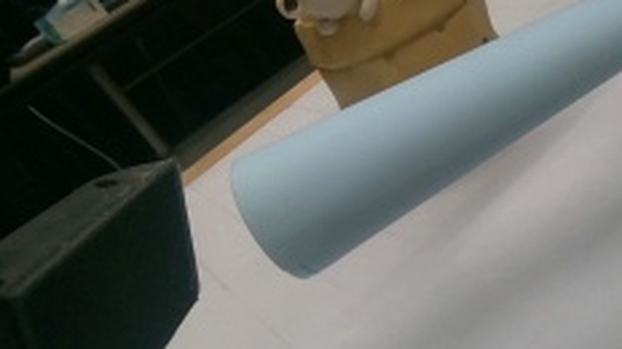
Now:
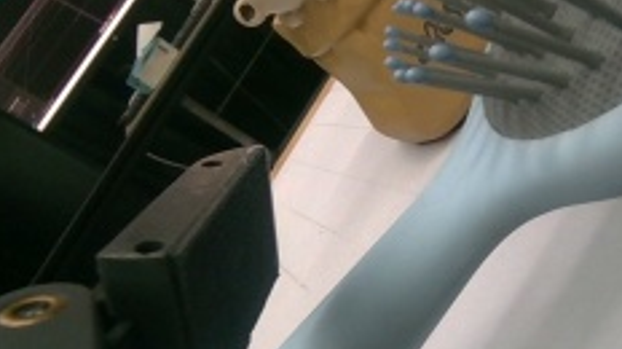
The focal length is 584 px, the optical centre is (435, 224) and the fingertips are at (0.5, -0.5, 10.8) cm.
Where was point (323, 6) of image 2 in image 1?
[361, 26]
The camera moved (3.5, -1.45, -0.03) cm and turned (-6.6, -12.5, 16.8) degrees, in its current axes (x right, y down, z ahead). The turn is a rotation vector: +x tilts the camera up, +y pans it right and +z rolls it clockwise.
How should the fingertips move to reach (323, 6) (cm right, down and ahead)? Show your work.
In image 1: (361, 26)
Lens distortion: small
With the camera's turn undone = (361, 26) rotated by (6.6, 12.5, -16.8) degrees = (421, -35)
Disparity in x = 421 - 323 = 98 px
Pixels from centre = 421 - 435 = -14 px
Depth = (focal length × move right - pixels from centre × move ahead) / disparity = (584 × 3.5 - (-14) × (-0.03)) / 98 = (2044 - 0.42) / 98 = 2043.58 / 98 = 20.9 cm
Right of the camera = (x - centre x) × depth / focal length = (323 - 435) × 20.9 / 584 = -4.0 cm
Down from the camera = (y - centre y) × depth / focal length = (6 - 224) × 20.9 / 584 = -7.8 cm
From the fingertips = (right, down, depth) - fingertips = (-4.0, -7.8, 20.9) - (0.5, -0.5, 10.8) = (-4.5, -7.3, 10.1) cm
Between the fingers? no
